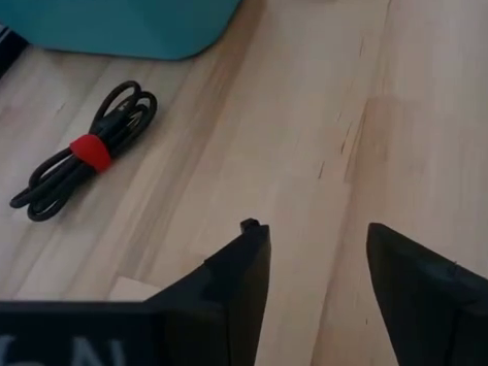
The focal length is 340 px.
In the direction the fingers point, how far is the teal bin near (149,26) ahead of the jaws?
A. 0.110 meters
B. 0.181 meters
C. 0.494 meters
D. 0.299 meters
B
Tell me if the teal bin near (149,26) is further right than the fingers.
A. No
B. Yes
A
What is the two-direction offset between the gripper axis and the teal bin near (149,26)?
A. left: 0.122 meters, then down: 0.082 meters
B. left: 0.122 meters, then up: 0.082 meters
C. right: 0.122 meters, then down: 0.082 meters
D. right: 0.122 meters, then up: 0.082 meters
B
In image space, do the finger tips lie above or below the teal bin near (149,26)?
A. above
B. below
B
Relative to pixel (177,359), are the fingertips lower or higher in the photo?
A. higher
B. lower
A
